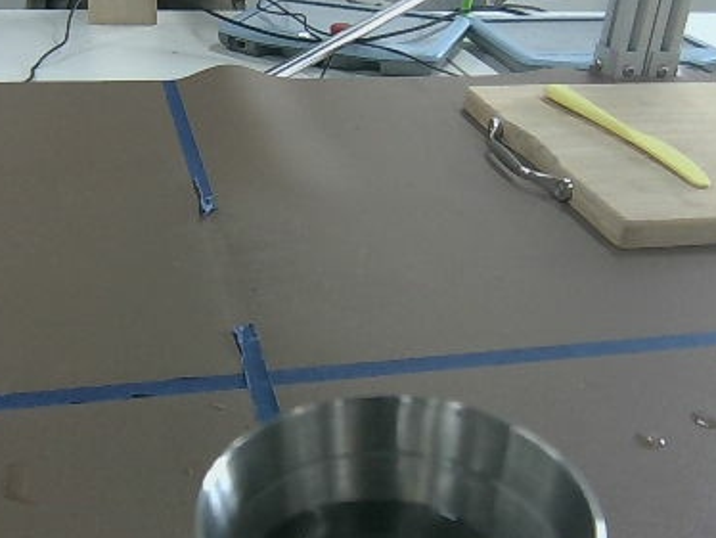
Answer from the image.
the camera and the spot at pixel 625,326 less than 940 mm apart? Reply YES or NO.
YES
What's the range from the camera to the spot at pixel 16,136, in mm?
Depth: 567 mm.
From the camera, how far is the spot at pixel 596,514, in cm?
Around 20.9 cm.
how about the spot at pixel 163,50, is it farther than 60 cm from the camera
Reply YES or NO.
YES
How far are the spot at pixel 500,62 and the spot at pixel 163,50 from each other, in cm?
44.0 cm
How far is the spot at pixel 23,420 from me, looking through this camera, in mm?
Maybe 324 mm.
